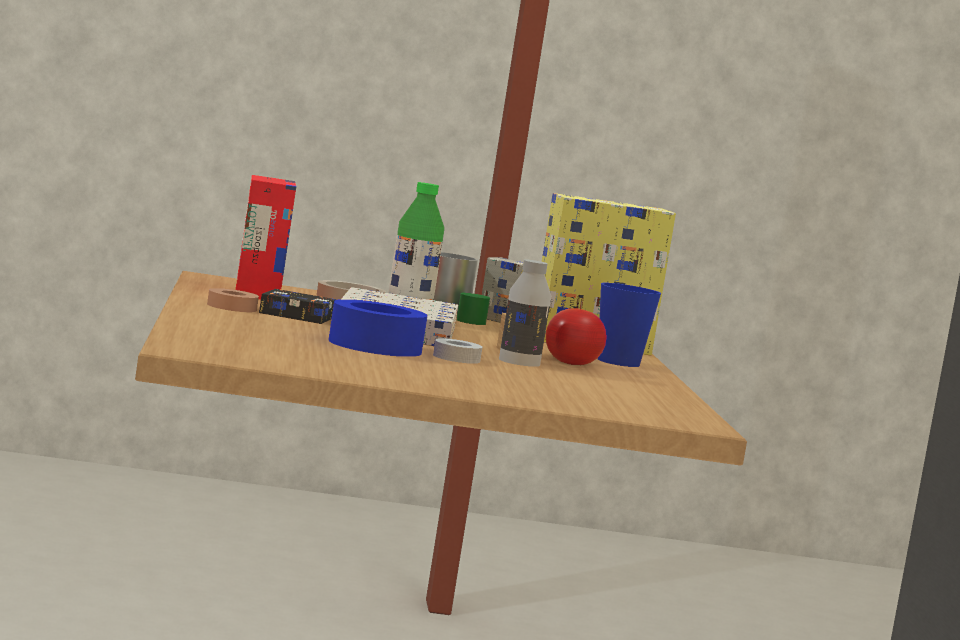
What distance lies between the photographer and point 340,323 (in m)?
2.450

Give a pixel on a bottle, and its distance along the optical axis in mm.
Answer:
[526, 316], 2522 mm

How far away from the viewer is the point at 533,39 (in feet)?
13.913

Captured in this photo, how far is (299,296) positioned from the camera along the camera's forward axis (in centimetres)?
264.8

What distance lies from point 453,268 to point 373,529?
2283 mm

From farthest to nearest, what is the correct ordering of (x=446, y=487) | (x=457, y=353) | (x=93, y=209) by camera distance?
1. (x=93, y=209)
2. (x=446, y=487)
3. (x=457, y=353)

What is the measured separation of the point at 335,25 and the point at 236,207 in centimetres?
53.3

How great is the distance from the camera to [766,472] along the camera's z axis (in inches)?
216.67

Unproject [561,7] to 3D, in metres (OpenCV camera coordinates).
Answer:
(0.211, -0.809, 5.271)

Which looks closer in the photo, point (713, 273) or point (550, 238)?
point (550, 238)

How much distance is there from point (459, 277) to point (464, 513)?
155.9cm

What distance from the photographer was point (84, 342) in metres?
5.269

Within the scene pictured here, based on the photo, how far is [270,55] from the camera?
5.214 m

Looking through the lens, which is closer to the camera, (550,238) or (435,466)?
(550,238)

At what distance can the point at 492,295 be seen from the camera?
292.1cm

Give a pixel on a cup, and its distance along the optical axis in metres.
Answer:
(626,322), 2.655 metres

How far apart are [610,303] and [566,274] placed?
0.426 ft

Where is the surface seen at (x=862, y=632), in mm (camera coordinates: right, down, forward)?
(906, 740, 4822)

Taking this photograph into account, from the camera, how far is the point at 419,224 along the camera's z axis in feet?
9.083
